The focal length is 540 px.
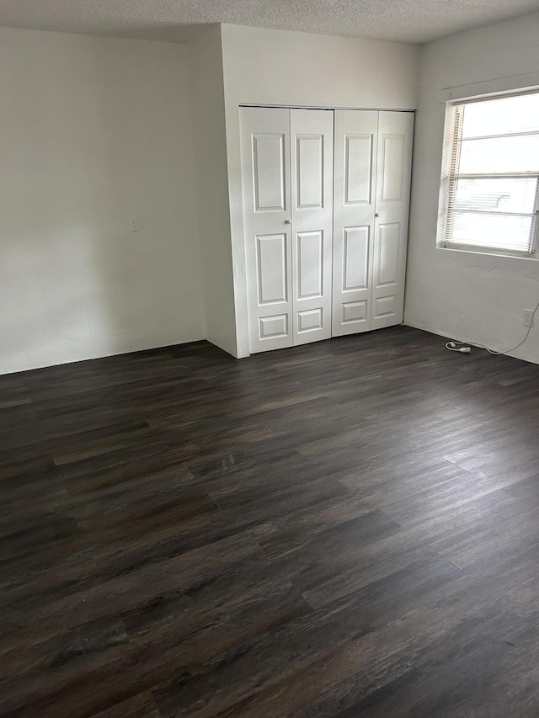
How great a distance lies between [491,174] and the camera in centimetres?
444

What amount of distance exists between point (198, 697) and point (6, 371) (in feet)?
11.7

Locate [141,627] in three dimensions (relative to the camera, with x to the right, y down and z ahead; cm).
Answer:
(-46, 95, 193)

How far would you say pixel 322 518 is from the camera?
2508 millimetres

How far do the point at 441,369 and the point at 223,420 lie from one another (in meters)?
1.87

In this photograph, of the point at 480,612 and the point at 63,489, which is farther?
the point at 63,489

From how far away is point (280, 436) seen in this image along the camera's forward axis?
3291 mm

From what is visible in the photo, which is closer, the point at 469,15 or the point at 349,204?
the point at 469,15

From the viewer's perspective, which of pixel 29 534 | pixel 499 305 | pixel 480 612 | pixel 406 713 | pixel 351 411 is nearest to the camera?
pixel 406 713

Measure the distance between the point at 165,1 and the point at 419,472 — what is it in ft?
10.5

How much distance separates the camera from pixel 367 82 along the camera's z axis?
15.3ft

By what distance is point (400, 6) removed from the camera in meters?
3.60

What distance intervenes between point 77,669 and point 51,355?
10.8 ft

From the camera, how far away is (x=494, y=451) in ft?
10.0

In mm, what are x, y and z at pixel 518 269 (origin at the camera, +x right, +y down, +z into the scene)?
(1970, -707, 4309)

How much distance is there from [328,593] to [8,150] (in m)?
3.90

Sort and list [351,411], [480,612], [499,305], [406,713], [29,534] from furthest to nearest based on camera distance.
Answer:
[499,305] → [351,411] → [29,534] → [480,612] → [406,713]

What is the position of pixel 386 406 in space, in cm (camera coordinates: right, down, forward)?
(79, 32, 366)

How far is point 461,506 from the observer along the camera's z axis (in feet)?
8.43

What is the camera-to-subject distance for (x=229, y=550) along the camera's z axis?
2312mm

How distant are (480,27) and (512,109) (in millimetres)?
695

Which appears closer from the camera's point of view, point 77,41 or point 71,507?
point 71,507

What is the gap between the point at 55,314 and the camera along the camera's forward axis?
457 centimetres
